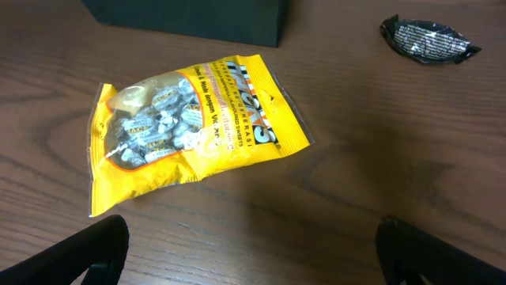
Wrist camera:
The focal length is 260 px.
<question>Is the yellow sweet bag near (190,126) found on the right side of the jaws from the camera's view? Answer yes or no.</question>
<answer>no</answer>
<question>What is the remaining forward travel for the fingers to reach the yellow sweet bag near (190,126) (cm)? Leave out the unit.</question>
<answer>10.5</answer>
